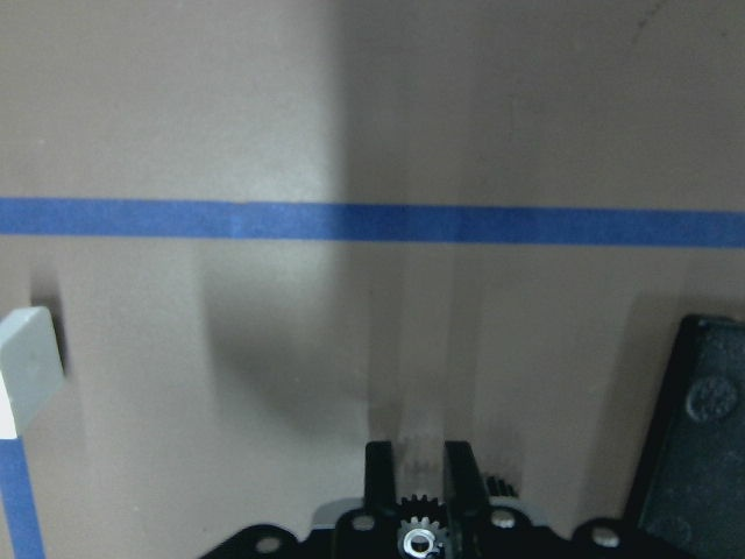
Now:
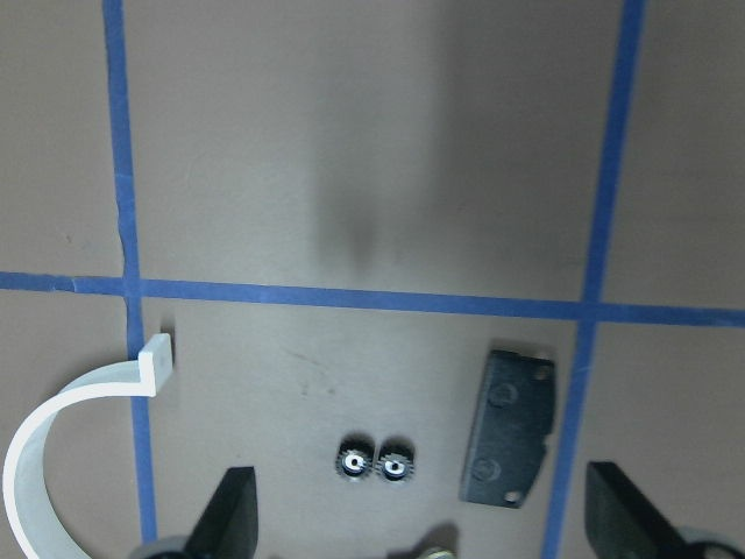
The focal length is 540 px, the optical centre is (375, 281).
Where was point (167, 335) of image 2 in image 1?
[41, 311]
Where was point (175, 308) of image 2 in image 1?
[56, 256]
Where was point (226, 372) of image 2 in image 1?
[170, 378]
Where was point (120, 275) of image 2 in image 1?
out of view
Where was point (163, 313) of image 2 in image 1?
[33, 268]
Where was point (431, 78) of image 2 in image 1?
out of view
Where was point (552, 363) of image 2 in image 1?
out of view
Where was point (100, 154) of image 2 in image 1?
out of view
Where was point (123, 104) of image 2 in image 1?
out of view
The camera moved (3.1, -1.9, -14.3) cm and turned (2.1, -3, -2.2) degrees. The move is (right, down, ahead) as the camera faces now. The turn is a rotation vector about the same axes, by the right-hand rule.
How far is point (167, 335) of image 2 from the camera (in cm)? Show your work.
Same point in image 1: (41, 311)
Lens distortion: small
Without the rotation = (41, 311) rotated by (-2.1, 3, 2.2) degrees = (77, 318)
Parallax in x = 77 − 167 = -90 px
Pixels from centre = 77 − 375 = -298 px
Depth = (focal length × move right − pixels from centre × move ahead) / parallax = (540 × 3.1 − (-298) × (-14.3)) / (-90) = (1674 − 4261.4) / (-90) = -2587.4 / (-90) = 28.7 cm
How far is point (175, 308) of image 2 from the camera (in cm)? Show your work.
Same point in image 1: (56, 256)
Lens distortion: small
Without the rotation = (56, 256) rotated by (-2.1, 3, 2.2) degrees = (94, 265)
Parallax in x = 94 − 175 = -81 px
Pixels from centre = 94 − 375 = -281 px
Depth = (focal length × move right − pixels from centre × move ahead) / parallax = (540 × 3.1 − (-281) × (-14.3)) / (-81) = (1674 − 4018.3) / (-81) = -2344.3 / (-81) = 28.9 cm
